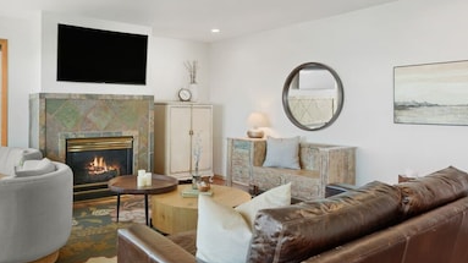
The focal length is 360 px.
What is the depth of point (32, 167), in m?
3.107
